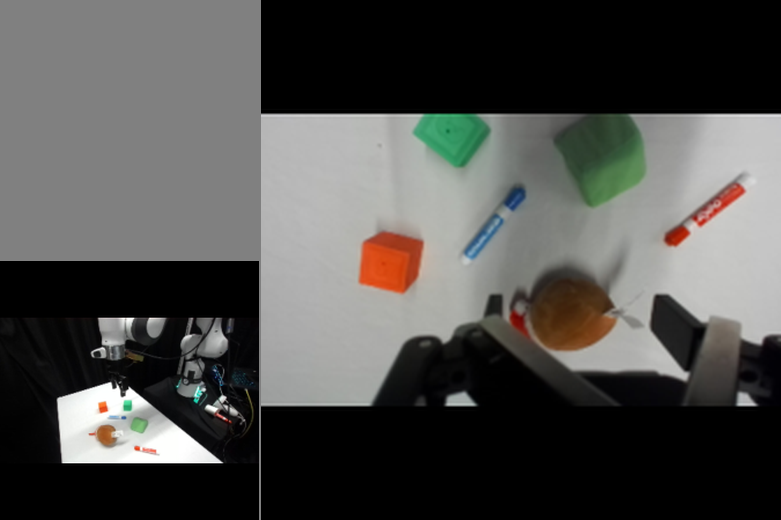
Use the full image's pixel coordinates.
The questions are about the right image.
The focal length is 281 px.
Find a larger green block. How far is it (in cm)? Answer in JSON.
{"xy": [599, 158], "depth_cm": 31.8}
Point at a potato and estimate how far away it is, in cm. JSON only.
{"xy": [570, 307], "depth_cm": 33.2}
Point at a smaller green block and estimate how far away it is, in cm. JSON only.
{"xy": [452, 138], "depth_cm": 29.6}
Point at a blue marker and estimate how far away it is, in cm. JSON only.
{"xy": [494, 224], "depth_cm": 35.5}
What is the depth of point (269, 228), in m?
0.37
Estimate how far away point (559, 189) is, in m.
0.36
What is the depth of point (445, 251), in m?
0.38
